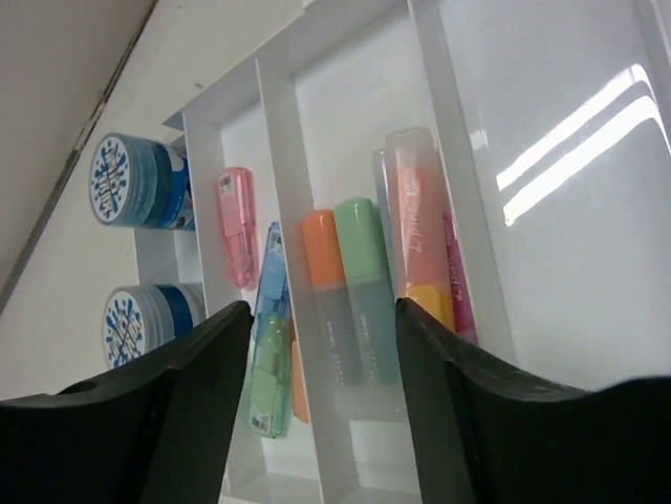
**Question:** If the orange highlighter at (415, 181) were nudged slightly to the right from the camera's view, would the orange highlighter at (415, 181) and the mint green highlighter at (271, 370) end up further apart or closer together?
**Answer:** Further apart

**Question:** Which side of the orange highlighter at (415, 181), left or right as the camera sees it, would you poke so that it slides farther from the mint green highlighter at (271, 370)?
**Answer:** Left

